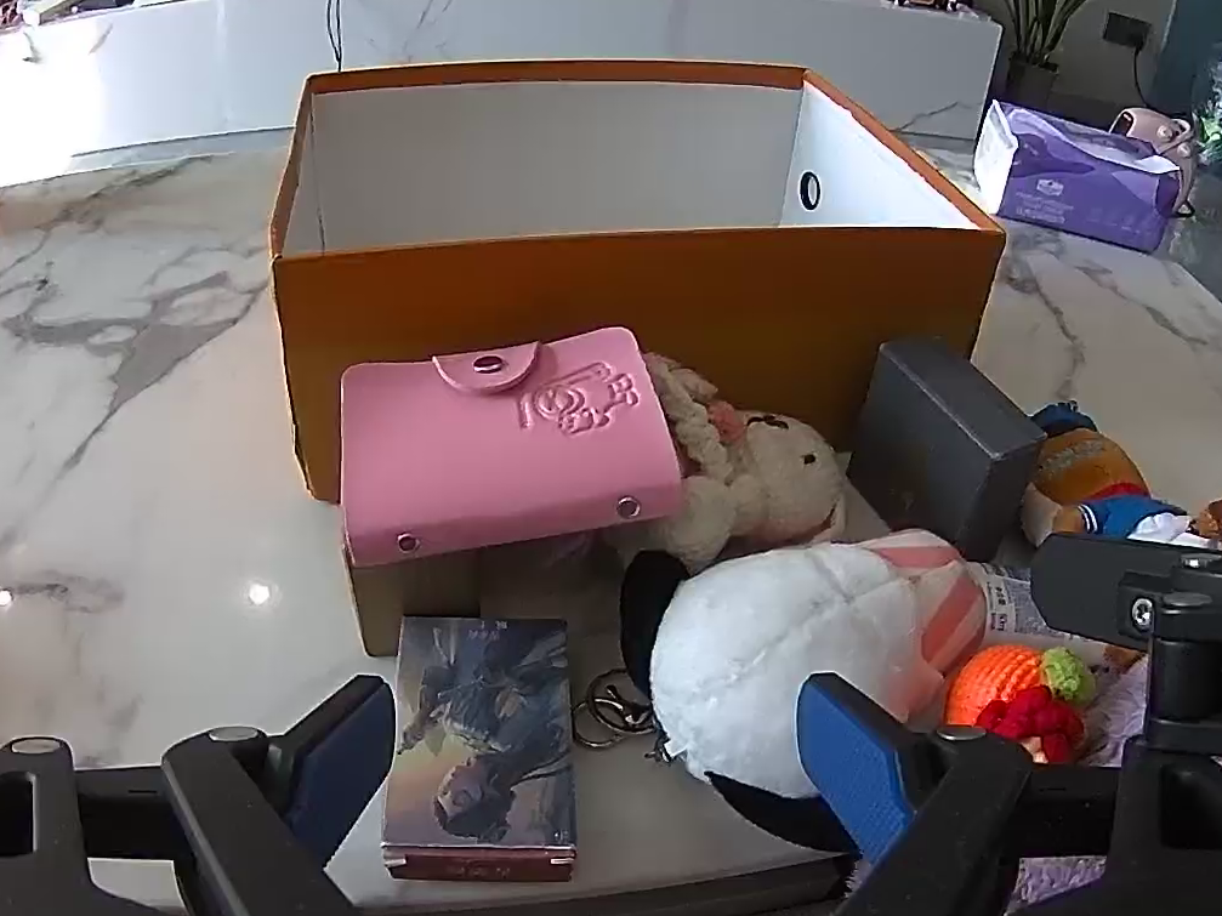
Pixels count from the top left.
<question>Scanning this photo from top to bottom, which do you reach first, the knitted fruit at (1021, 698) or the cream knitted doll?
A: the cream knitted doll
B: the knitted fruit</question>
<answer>A</answer>
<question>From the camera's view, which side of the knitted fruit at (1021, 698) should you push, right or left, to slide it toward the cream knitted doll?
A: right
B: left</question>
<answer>A</answer>
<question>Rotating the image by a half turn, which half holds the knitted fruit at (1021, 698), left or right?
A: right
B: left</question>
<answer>B</answer>
